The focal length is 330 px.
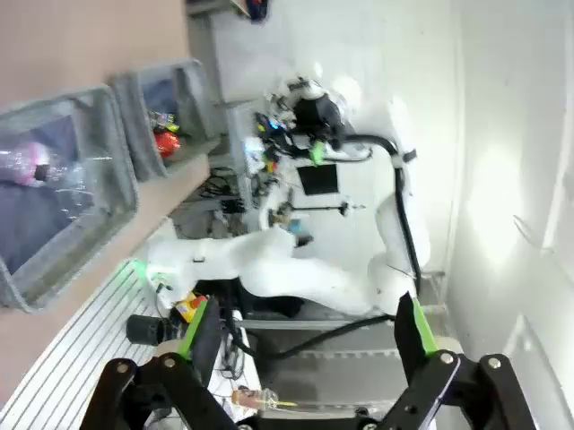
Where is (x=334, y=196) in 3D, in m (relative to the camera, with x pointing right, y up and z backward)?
(0.505, 0.260, -3.673)

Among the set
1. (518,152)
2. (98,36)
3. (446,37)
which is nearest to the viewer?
(98,36)

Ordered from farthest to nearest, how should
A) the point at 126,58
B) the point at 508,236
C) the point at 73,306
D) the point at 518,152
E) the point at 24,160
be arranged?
the point at 508,236
the point at 518,152
the point at 126,58
the point at 73,306
the point at 24,160

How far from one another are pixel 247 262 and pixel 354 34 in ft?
11.083

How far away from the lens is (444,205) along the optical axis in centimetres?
383.5

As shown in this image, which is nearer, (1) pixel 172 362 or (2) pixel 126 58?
(1) pixel 172 362

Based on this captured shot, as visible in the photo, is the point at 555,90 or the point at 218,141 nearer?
the point at 218,141

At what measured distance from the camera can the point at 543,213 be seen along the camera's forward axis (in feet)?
6.354

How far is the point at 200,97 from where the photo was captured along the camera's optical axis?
752 millimetres

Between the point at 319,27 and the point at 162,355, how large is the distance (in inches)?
151.76

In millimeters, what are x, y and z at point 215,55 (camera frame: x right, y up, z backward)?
(-857, 1899, -3392)

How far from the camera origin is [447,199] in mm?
3796

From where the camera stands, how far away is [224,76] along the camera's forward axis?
356.0 centimetres

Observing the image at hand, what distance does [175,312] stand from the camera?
94.6 centimetres

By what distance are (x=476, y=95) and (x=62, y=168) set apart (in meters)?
3.629

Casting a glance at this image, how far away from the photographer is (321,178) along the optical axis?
9.224 feet

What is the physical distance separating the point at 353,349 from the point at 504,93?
2.735 meters

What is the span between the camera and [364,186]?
3.596m

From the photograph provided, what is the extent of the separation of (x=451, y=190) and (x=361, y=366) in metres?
2.436

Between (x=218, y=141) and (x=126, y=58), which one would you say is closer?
(x=126, y=58)

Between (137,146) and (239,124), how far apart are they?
4.235ft

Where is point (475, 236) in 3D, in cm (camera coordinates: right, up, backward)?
(204.1, -19.1, -317.6)

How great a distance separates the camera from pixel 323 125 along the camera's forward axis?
57.9 cm
